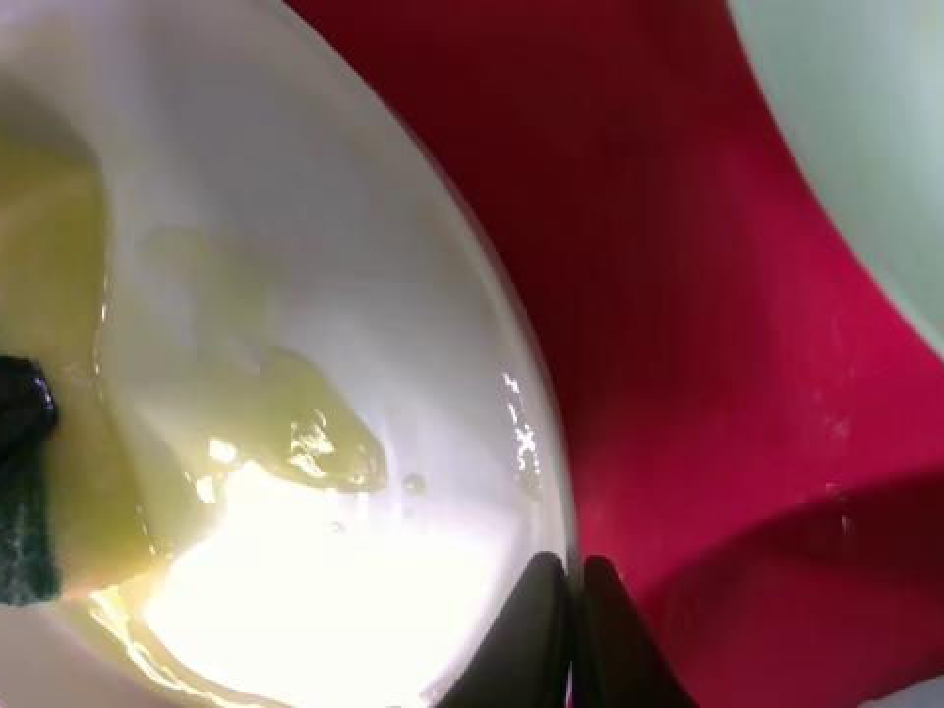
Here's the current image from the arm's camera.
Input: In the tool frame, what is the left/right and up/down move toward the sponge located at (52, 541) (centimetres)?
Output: 11.6 cm left and 2.7 cm down
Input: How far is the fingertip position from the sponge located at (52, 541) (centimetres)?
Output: 12.6 cm
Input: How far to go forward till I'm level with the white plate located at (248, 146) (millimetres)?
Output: 36 mm
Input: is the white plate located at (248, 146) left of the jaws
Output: yes
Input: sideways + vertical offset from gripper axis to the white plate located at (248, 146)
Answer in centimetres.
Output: 5.2 cm left and 5.9 cm up
